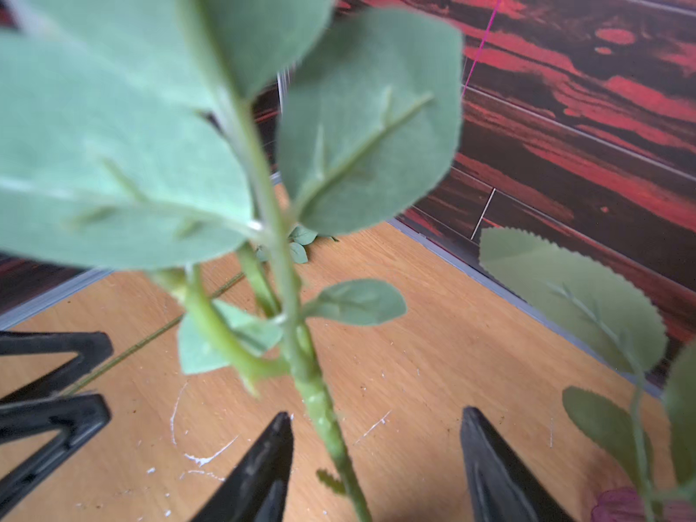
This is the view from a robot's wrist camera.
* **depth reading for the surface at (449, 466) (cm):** 33.9
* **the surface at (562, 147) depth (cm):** 34.8
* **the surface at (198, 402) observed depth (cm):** 37.8
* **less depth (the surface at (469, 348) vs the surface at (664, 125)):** surface at (664, 125)
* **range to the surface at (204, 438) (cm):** 35.4
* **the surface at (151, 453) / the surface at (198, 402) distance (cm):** 6.0
